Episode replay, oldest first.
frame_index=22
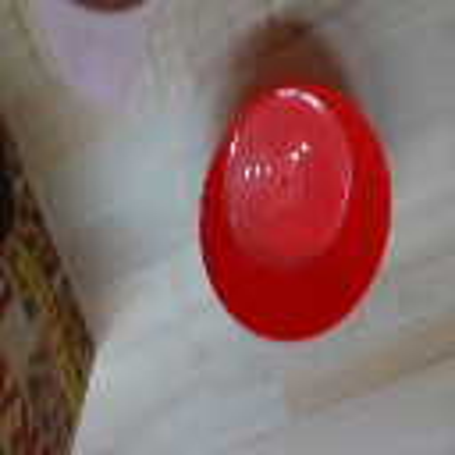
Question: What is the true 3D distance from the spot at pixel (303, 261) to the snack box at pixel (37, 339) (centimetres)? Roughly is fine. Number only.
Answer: 18

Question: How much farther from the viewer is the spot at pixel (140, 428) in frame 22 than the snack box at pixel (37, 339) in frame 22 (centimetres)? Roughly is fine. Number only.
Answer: 10

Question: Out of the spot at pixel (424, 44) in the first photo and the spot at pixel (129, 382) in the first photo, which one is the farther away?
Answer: spot at pixel (129, 382) in the first photo

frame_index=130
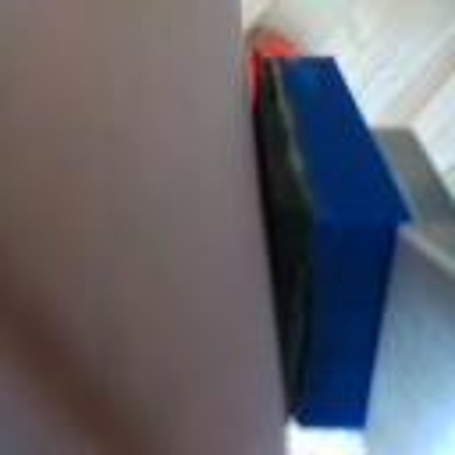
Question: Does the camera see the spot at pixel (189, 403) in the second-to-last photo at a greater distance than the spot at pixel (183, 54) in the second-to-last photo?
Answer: Yes

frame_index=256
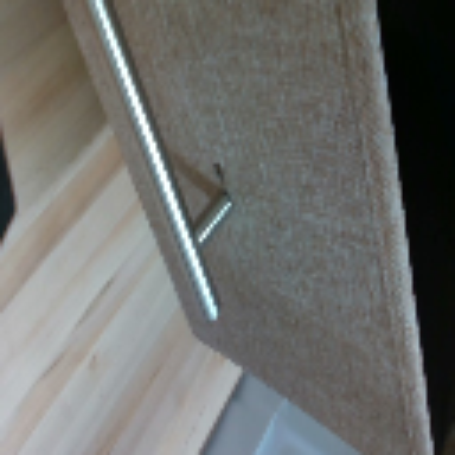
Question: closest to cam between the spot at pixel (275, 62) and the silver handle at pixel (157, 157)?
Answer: spot at pixel (275, 62)

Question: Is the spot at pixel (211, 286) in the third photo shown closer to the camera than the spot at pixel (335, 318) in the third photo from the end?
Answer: Yes

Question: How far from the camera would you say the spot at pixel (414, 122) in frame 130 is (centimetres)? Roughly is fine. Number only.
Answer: 60

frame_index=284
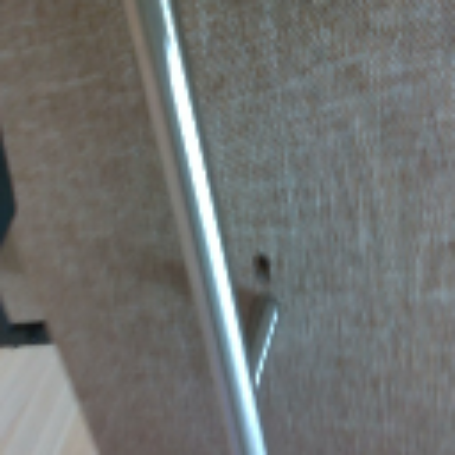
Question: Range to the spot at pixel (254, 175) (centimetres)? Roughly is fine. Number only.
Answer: 14

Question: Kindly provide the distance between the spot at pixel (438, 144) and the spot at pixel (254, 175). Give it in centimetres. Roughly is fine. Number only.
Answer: 5

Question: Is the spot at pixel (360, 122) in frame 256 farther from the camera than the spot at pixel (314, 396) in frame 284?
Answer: No

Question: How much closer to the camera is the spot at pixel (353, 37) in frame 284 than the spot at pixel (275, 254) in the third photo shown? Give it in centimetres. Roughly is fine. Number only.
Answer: 11

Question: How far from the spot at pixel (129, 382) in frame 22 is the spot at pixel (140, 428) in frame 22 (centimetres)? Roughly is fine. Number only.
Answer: 4

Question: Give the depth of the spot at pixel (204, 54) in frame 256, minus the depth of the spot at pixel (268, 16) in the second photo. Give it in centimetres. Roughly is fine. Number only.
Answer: -39

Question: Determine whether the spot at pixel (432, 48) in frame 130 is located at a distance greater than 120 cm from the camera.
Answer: No

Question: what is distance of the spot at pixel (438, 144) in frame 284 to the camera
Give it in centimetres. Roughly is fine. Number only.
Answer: 12

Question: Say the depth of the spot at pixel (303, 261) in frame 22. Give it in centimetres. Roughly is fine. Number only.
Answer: 31

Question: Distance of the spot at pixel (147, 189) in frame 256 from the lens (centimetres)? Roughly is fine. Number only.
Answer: 30

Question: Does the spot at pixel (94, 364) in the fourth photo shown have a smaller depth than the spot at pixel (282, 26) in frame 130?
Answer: Yes

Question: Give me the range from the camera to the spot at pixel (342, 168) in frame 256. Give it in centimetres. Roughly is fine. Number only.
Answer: 16

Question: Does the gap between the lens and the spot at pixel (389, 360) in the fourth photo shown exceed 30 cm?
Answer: No

